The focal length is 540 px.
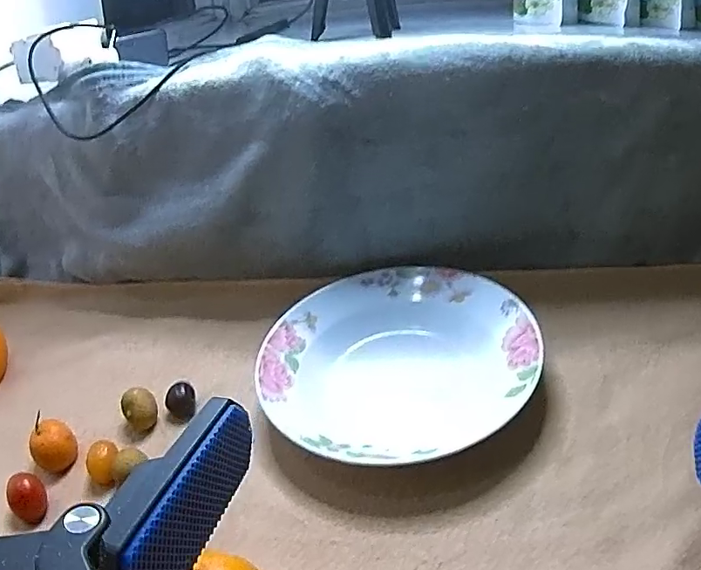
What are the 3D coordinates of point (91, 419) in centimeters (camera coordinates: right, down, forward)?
(-19.9, 10.0, 36.3)

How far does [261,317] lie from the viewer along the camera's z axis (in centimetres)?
42.9

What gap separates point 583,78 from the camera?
1.006ft

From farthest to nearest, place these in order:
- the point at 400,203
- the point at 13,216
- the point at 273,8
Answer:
1. the point at 273,8
2. the point at 13,216
3. the point at 400,203

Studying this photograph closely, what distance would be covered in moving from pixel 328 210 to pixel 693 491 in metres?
0.301

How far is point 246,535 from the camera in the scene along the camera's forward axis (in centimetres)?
26.7

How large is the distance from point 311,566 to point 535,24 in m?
0.484

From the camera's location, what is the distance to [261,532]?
0.878 feet

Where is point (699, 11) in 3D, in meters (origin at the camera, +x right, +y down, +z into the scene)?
(0.335, -0.275, 0.400)

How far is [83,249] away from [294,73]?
0.912ft

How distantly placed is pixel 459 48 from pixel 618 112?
11.6 centimetres

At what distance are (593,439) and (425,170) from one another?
0.684 feet

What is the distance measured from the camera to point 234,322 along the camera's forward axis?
43.1cm

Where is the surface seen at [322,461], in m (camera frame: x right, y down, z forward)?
(-0.019, 0.102, 0.303)

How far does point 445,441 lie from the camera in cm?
27.7

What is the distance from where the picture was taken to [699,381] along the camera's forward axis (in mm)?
281

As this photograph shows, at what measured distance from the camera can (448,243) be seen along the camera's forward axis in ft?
1.285

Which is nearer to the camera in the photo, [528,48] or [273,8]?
[528,48]

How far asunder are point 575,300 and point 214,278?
0.291 metres

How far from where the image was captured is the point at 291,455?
0.311 meters

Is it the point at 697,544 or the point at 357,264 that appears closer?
the point at 697,544

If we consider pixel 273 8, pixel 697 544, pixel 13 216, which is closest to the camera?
pixel 697 544

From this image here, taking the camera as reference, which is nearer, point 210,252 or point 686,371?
point 686,371
